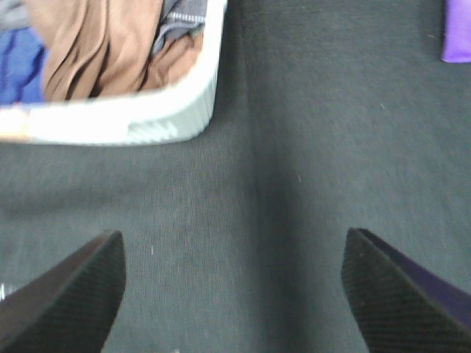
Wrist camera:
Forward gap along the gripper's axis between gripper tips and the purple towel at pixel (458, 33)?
32.8 cm from the fingertips.
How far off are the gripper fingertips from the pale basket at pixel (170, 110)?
The fingertips are 16.0 cm from the pale basket at pixel (170, 110).
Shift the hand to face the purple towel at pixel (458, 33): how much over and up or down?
Adjust 25.5 cm to the right and 6.0 cm up.
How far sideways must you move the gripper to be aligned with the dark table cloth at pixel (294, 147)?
Maybe 7.4 cm to the right.
